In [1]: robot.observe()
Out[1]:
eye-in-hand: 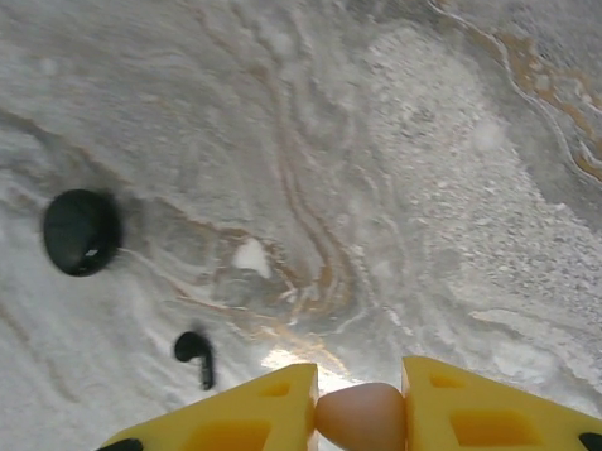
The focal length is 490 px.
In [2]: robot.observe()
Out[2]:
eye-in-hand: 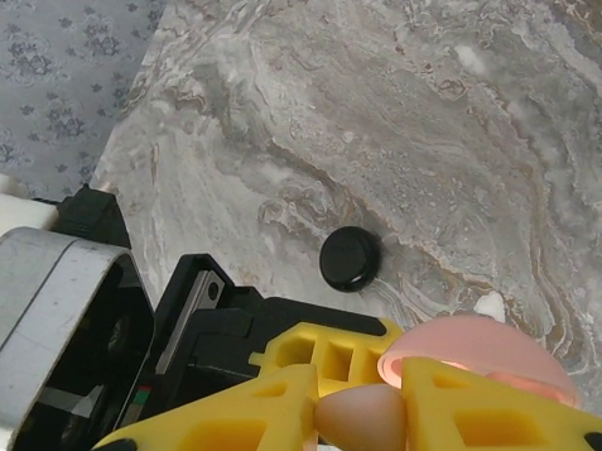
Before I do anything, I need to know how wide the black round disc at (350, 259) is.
The width of the black round disc at (350, 259) is 4.6 centimetres.
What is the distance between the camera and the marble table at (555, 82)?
Relative to the camera, the marble table at (555, 82) sits at a depth of 32.7 centimetres.
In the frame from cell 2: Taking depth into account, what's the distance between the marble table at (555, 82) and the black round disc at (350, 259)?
A straight line from the marble table at (555, 82) to the black round disc at (350, 259) would be 18.6 centimetres long.
